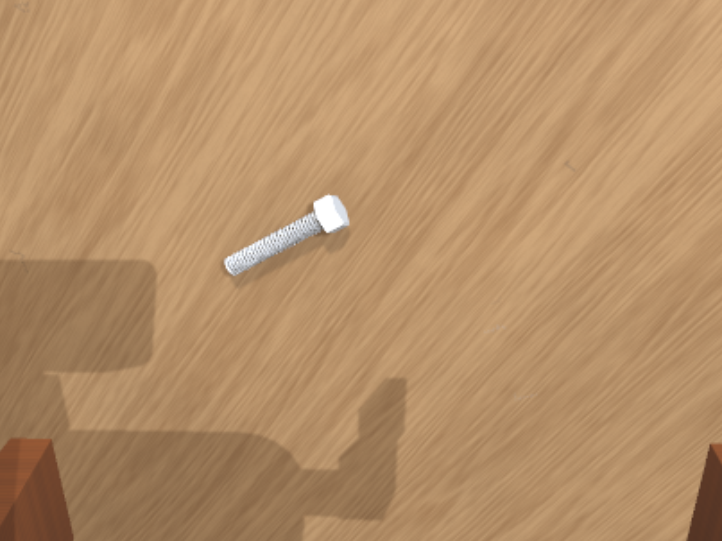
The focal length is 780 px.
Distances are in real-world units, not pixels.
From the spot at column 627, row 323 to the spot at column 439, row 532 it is 10.7 cm.
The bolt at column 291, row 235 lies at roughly 22.0 cm from the camera.
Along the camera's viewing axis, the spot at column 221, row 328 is 24.6 cm out.
